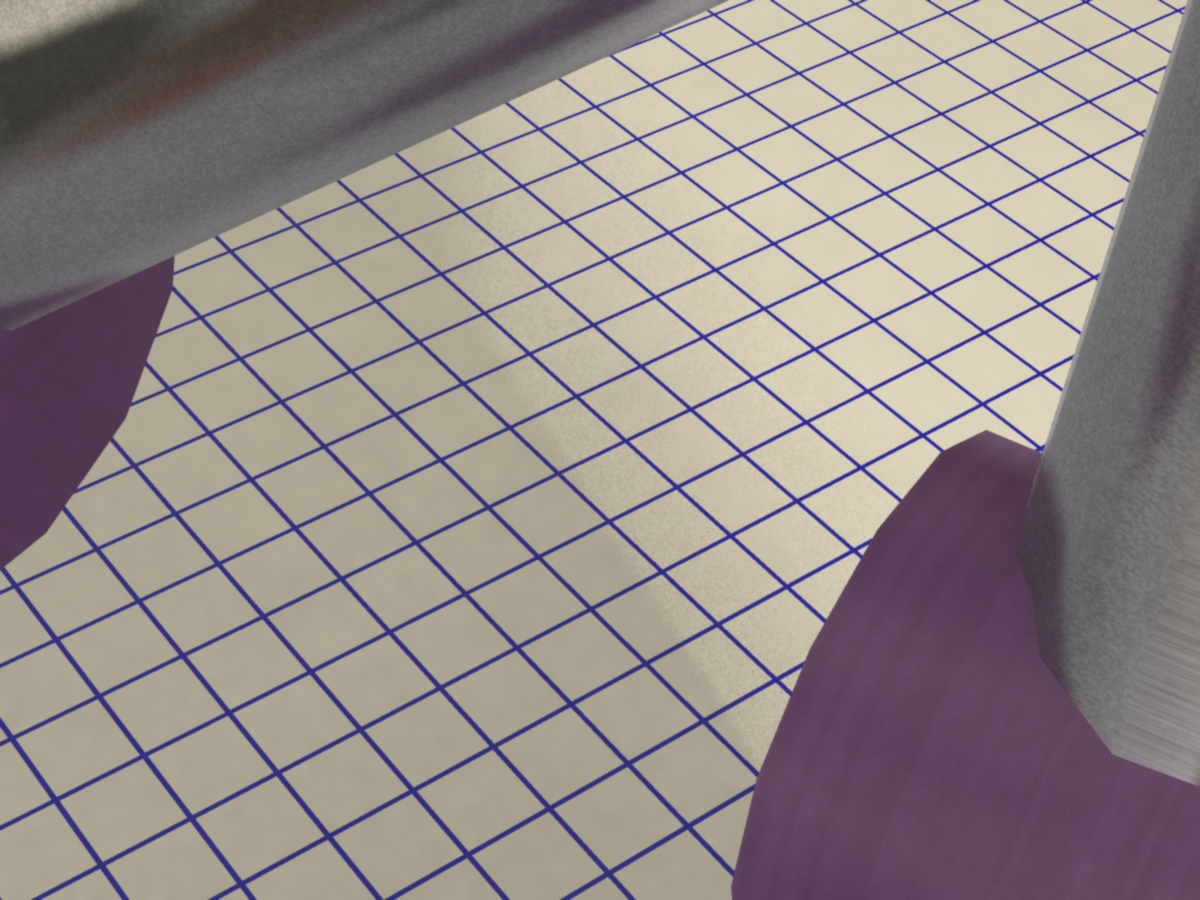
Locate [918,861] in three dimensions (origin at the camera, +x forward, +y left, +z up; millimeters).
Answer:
(295, -42, -55)

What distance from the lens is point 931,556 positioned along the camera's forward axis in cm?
30.5

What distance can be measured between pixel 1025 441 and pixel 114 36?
460 millimetres

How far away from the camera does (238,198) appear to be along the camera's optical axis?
0.881 feet

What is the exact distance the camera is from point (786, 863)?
12.12 inches

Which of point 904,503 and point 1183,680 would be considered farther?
point 904,503

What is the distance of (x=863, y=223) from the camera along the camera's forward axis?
74.7 centimetres

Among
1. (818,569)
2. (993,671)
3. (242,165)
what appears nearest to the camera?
(242,165)

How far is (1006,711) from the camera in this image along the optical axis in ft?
0.961

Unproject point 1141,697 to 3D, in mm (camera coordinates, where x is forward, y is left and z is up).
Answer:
(283, -69, -32)

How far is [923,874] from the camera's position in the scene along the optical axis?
0.296 m

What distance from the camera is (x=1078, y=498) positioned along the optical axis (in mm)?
288

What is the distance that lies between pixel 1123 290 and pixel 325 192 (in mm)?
503

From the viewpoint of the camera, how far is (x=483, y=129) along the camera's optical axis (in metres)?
0.784

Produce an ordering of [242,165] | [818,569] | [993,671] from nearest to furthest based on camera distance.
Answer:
[242,165]
[993,671]
[818,569]

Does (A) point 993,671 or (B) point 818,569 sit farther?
(B) point 818,569

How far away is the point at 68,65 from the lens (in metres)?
0.248

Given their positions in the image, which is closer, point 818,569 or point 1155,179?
point 1155,179

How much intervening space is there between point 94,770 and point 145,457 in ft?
0.389

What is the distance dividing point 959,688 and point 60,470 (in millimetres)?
126

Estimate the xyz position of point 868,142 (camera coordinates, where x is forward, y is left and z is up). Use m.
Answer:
(0.783, -0.095, 0.109)

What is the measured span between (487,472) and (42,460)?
35.2 centimetres

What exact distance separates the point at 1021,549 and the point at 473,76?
4.06 inches
